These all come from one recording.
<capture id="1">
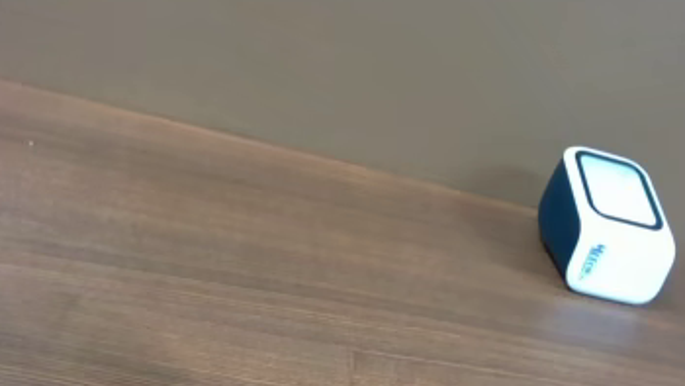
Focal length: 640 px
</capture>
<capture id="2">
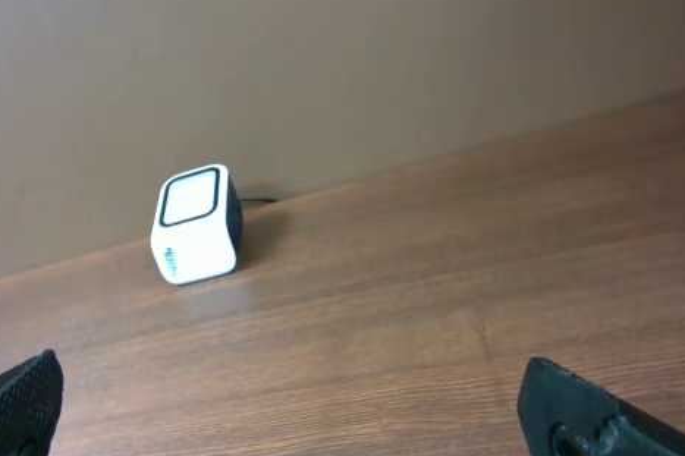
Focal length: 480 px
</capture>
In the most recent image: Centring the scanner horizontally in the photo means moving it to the right.
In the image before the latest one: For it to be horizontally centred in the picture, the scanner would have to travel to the left.
